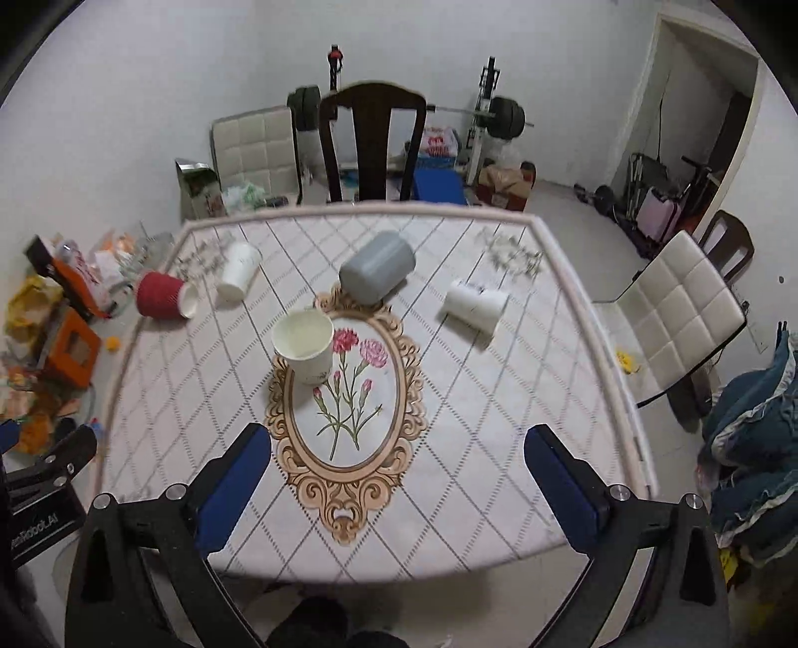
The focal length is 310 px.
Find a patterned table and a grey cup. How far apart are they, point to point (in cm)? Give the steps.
Patterned table: at (498, 399), depth ~ 41.1 cm
Grey cup: at (377, 267), depth ~ 44.3 cm
Offset in the image plane ~ 25.6 cm
Depth offset = 44.3 - 41.1 = 3.2 cm
Total distance = sqrt(offset in the image plane**2 + depth offset**2) = sqrt(25.6**2 + 3.2**2) = 25.8 cm
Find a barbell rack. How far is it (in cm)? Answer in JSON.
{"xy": [491, 115], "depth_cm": 157.1}
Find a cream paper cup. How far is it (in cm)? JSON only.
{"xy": [304, 347], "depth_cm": 35.7}
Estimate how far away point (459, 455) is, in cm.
36.3
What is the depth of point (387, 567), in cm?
27.9
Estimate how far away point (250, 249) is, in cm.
47.6
